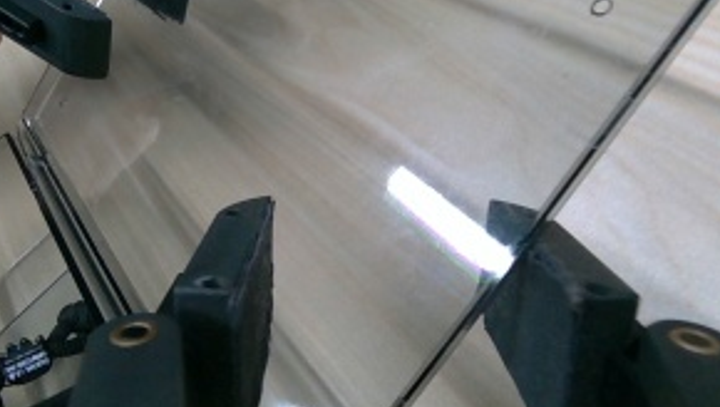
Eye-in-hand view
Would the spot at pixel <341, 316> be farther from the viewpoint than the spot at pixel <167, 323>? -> yes
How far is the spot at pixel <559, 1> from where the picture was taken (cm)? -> 19.3
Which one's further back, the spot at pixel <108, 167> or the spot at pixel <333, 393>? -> spot at pixel <108, 167>
